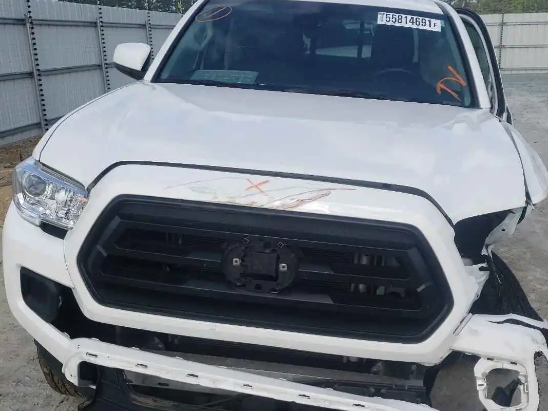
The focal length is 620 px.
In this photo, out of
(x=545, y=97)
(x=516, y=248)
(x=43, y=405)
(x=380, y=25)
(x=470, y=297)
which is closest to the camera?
(x=470, y=297)

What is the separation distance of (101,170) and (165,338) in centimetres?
65

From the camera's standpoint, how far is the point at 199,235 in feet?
6.62

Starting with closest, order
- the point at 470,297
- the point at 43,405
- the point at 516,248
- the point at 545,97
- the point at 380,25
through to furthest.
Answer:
1. the point at 470,297
2. the point at 43,405
3. the point at 380,25
4. the point at 516,248
5. the point at 545,97

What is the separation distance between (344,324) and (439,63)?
78.5 inches

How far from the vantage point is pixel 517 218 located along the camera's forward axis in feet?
7.42

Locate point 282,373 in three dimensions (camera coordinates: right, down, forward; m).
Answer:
(0.03, 0.59, 2.14)

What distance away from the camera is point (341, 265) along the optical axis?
2.01m

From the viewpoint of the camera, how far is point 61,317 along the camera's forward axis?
231cm

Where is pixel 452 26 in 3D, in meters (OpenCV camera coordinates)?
(1.06, -1.06, 3.75)

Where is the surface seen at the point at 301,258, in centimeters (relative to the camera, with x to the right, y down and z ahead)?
(9, 17, 202)

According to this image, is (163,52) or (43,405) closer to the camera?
(43,405)

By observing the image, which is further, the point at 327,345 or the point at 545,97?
the point at 545,97

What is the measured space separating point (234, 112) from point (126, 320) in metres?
1.02

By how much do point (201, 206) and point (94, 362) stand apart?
2.15 feet

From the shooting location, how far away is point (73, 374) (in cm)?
216

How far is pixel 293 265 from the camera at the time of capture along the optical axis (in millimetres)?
1996

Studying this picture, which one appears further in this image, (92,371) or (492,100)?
(492,100)

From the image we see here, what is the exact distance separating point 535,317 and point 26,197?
6.59ft

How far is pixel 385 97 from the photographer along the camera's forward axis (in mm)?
3229

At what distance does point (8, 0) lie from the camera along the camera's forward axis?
10.8 metres

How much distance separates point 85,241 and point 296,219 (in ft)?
2.37

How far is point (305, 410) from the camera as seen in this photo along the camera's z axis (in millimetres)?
2043
